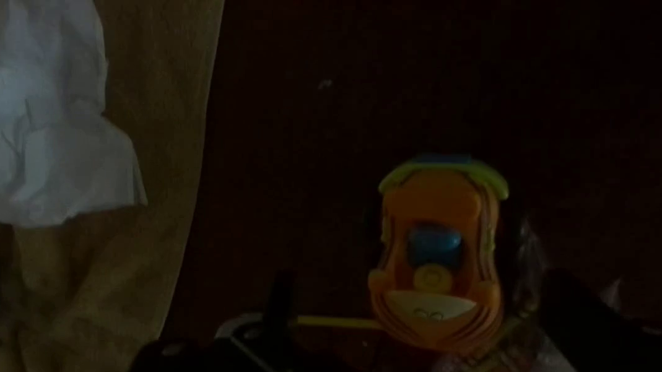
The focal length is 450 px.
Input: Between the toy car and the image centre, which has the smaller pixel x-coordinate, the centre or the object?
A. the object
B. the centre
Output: B
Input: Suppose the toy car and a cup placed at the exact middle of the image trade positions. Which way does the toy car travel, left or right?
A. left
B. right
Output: A
